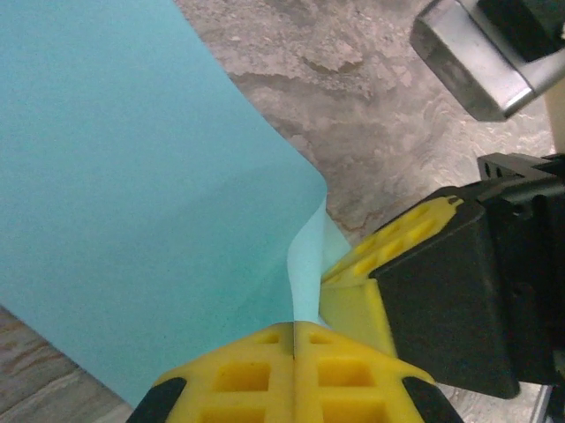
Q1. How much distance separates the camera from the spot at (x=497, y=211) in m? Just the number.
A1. 0.098

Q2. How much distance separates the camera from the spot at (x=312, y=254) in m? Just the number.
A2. 0.143

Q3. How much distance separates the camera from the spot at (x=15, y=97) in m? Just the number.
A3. 0.093

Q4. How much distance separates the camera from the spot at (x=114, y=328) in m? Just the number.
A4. 0.101

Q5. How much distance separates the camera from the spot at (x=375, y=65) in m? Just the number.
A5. 0.181

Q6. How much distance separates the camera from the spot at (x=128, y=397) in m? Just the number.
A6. 0.101

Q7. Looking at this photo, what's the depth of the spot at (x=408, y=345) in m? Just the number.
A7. 0.110

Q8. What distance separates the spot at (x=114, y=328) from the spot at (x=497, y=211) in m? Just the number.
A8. 0.116

